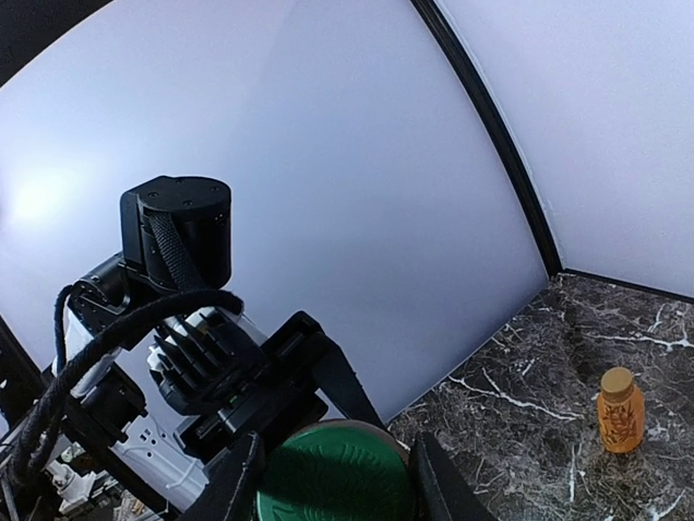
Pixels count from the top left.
Prompt: Find the depth of point column 310, row 306.
A) 36.9 cm B) 111.1 cm C) 192.7 cm D) 64.1 cm
Response: D) 64.1 cm

Prompt: Camera-to-orange bottle at column 617, row 411 range?
A) 21.1 cm B) 32.4 cm C) 9.0 cm D) 13.8 cm
Response: B) 32.4 cm

Prompt: Can you tell how far point column 337, row 154 is from the camera?
A) 61.9 cm B) 119.4 cm
Response: A) 61.9 cm

Prompt: What depth does the camera see point column 167, row 446 at?
A) 18.5 cm B) 39.8 cm
Response: B) 39.8 cm

Prompt: Is point column 539, row 94 more remote from the camera than point column 404, row 82?
A) Yes B) No
Response: B) No

Prompt: Point column 619, row 487 closer than 20 cm to the lens?
A) No B) Yes
Response: A) No

Prompt: Depth to point column 378, row 54, please.
A) 61.6 cm B) 115.0 cm
Response: A) 61.6 cm

